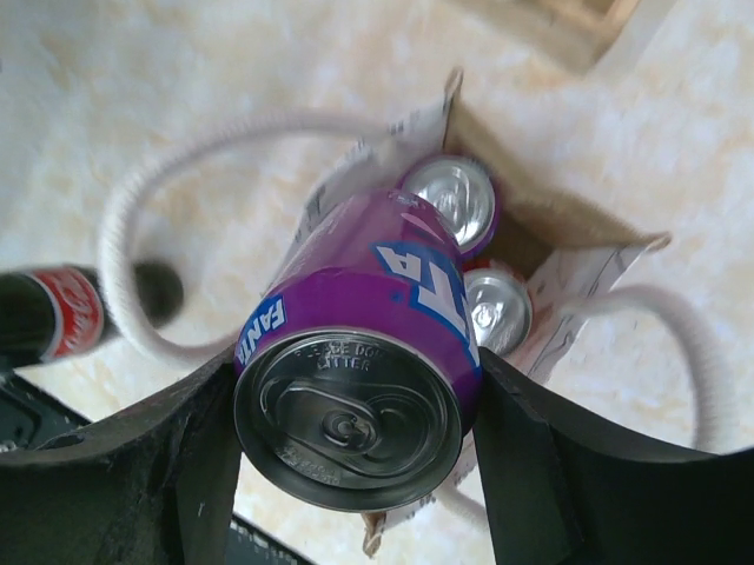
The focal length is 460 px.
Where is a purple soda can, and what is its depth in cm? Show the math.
Location: (359, 373)
Endpoints: (239, 374), (473, 335)
Apparent span = √((473 - 239)² + (374 - 335)²) = 237 px
Real span ≈ 5.7 cm
Distance from the camera = focal length · real span / apparent span = 460 · 5.7 / 237 = 11.1 cm
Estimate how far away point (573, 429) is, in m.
0.080
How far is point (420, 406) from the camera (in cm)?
10.5
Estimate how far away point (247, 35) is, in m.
0.377
